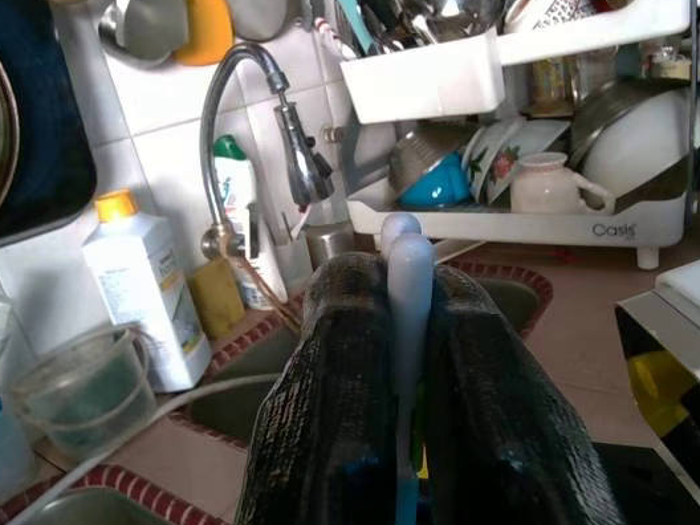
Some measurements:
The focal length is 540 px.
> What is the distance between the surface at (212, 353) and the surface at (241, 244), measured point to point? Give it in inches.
It comes to 5.6 in.
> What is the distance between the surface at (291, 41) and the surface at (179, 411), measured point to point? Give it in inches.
It comes to 22.7 in.
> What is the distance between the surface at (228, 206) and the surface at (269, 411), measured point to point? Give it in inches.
It comes to 26.2 in.
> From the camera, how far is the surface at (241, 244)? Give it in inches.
About 27.2 in.
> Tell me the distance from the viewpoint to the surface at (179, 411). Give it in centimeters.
About 57.0 cm.
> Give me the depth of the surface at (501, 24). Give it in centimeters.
It's roughly 64.7 cm from the lens.
